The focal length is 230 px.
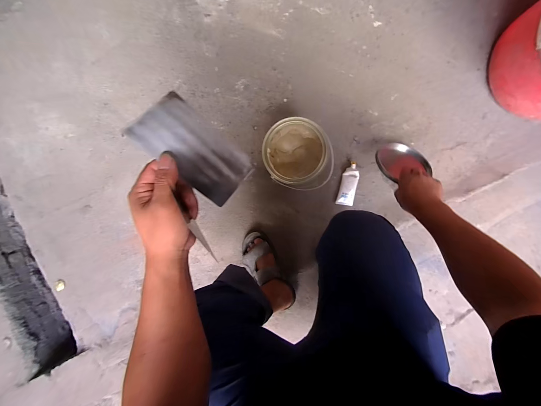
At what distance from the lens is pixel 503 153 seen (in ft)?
2.181

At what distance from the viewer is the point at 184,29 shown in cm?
71.8

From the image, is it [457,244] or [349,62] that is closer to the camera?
[457,244]

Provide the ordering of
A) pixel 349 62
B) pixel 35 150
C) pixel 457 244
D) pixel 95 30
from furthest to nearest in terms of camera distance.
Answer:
pixel 35 150, pixel 95 30, pixel 349 62, pixel 457 244

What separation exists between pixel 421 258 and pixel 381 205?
215mm

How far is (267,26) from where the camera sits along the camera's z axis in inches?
27.22

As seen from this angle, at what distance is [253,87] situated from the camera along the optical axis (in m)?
0.714

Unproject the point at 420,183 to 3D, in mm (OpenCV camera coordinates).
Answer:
(312, -41, 485)

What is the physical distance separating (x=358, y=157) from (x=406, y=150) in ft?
0.418

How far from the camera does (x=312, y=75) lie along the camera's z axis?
0.690 meters

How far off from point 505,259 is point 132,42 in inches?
41.42

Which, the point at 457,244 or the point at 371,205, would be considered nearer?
the point at 457,244

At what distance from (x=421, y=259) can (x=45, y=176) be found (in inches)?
53.65

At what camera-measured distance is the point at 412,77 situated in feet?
2.198

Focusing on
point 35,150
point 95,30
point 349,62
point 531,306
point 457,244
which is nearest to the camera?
point 531,306

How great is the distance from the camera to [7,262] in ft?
3.306

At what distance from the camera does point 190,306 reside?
289 mm

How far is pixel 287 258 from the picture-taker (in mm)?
754

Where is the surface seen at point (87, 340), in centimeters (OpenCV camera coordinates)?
(-69.4, 52.4, 88.7)

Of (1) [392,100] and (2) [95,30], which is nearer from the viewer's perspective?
(1) [392,100]

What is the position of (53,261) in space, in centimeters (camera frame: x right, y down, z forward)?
(-82.7, 22.3, 88.7)

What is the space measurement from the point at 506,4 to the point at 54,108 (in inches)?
55.71

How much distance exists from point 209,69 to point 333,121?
0.417 m
